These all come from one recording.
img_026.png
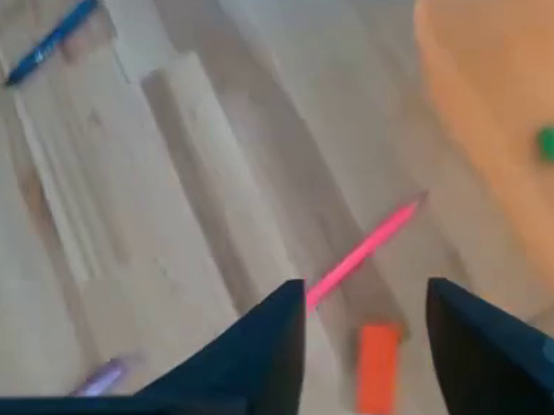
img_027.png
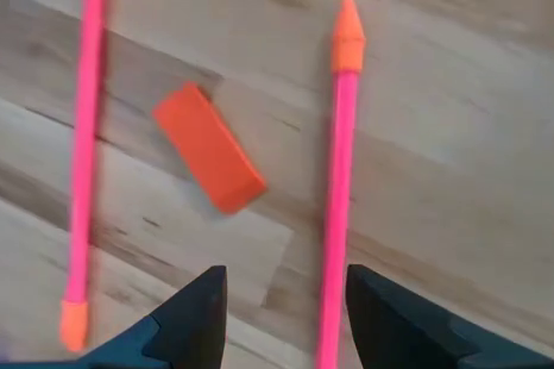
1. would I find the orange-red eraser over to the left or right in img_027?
Left.
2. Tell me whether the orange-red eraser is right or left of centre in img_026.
Right.
